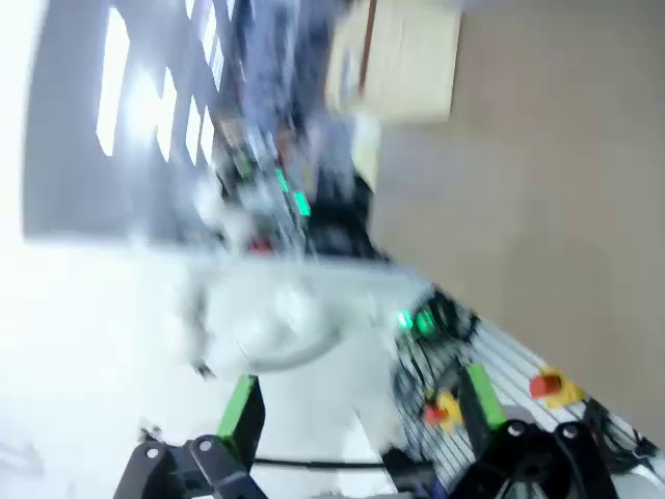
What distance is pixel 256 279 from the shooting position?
1932 mm

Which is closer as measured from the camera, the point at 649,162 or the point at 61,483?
the point at 649,162

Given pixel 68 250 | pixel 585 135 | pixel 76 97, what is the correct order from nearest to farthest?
1. pixel 585 135
2. pixel 68 250
3. pixel 76 97

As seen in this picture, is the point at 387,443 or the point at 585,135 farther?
the point at 387,443

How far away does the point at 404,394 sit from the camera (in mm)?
1033

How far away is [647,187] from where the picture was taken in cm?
29.7

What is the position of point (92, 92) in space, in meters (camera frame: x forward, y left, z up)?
(2.196, 1.828, 1.247)

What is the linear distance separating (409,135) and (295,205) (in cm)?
217.8

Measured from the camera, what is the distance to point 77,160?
2.203m

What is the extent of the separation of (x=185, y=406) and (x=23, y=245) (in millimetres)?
1339

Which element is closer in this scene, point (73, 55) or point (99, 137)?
point (73, 55)

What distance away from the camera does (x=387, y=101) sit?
0.694 meters

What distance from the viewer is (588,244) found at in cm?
38.4

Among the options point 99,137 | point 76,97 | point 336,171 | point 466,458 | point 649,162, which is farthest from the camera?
point 336,171

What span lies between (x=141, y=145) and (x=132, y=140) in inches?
6.91

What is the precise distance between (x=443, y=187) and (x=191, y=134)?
3.497 metres

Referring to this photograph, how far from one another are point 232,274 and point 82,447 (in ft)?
5.307

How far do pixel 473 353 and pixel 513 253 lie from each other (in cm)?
34.0

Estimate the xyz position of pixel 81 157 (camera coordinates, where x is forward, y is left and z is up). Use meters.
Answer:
(2.253, 1.885, 0.747)

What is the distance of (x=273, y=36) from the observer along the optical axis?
372.6cm

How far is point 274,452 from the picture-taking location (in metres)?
2.118

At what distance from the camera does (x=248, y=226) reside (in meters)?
1.089

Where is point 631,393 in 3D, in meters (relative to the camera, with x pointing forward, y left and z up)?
(0.295, -0.314, -0.144)
